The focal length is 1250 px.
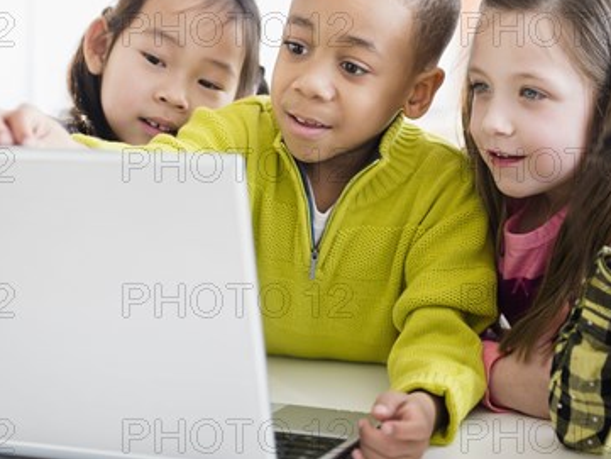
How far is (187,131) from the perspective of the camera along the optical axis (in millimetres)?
1422

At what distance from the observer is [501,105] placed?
129 cm

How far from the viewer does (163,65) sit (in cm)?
178

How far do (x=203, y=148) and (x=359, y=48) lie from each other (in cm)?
20

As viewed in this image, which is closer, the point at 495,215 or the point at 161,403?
the point at 161,403

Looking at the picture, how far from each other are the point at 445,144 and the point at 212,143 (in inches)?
10.6

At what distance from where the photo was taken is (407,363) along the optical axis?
3.92 feet

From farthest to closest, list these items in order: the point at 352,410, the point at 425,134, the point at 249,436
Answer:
the point at 425,134
the point at 352,410
the point at 249,436

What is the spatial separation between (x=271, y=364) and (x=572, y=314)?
0.40m

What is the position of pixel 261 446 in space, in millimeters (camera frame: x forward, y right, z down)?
(901, -32, 156)

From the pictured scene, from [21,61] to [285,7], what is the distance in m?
0.79

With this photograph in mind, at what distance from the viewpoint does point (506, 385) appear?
1.21m

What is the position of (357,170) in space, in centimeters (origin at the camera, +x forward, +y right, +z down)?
(145, 6, -7)

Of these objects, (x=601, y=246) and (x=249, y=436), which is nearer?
(x=249, y=436)

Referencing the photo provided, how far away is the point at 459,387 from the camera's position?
112 cm

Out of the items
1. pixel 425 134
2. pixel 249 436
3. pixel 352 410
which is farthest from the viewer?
pixel 425 134

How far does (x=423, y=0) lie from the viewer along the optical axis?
1.39m

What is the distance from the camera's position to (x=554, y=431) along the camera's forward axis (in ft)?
3.71

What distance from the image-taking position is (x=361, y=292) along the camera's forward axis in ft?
4.60

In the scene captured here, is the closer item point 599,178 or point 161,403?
point 161,403

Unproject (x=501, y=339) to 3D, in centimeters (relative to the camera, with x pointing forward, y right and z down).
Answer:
(128, 20, 11)

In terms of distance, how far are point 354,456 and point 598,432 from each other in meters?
0.22

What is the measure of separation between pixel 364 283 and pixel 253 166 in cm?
19
